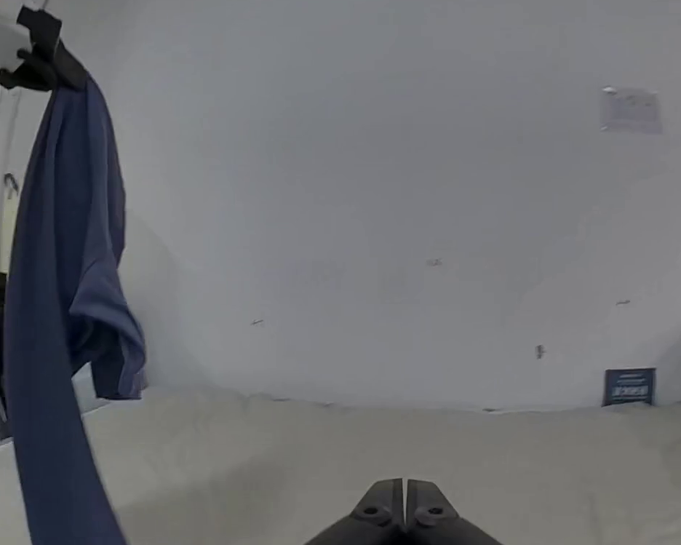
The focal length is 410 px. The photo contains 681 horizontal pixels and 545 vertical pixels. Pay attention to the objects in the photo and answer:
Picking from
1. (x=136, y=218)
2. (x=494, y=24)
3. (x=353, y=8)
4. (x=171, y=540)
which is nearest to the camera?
(x=171, y=540)

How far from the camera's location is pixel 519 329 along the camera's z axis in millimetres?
1174

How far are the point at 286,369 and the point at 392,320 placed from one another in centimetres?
42.8

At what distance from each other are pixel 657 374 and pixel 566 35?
3.869 ft

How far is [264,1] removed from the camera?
151.4 cm

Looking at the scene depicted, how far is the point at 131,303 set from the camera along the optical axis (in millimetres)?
1732

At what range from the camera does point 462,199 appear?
1.242m

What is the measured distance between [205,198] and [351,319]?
0.757 meters

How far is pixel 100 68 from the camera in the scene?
1.889 m

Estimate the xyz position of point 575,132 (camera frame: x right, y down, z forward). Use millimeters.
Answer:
(720, -460, 1116)

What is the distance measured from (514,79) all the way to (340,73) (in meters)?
0.601

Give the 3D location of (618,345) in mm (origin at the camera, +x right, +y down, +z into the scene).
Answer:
(851, 217, 1062)

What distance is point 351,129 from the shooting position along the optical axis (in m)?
1.371

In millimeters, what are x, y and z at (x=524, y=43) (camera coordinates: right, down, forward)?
(581, -791, 1166)

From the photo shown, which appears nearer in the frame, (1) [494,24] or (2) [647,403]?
(2) [647,403]

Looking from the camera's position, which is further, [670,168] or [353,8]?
[353,8]

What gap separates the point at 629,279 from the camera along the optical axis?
1.054 m

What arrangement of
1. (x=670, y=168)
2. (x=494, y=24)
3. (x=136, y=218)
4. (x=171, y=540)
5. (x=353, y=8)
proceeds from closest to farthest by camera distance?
(x=171, y=540)
(x=670, y=168)
(x=494, y=24)
(x=353, y=8)
(x=136, y=218)

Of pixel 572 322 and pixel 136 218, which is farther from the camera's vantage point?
pixel 136 218

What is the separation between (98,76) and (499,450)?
2.499 m

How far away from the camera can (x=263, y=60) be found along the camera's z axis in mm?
1502

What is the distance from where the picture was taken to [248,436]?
1.004 metres

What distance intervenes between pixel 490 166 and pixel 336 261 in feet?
1.932
